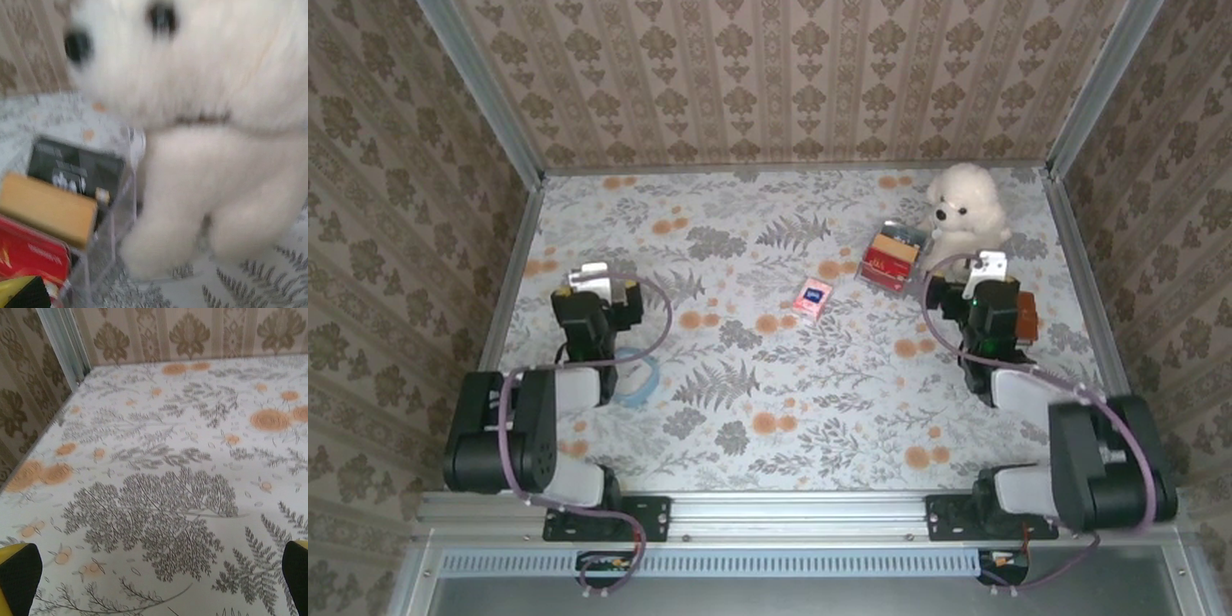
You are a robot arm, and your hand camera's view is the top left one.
To bring the fingertips to the white plush toy at (212, 106), the gripper must move 1.0 centimetres to the right, 4.1 centimetres up and 7.4 centimetres forward.
In the pointing direction, the distance still to close between the jaws and the black card at (74, 171) is 13.5 centimetres.
Horizontally, the black card at (74, 171) is offset from the gripper to the left.
With the gripper as reference, the red card at (18, 247) sits to the left.
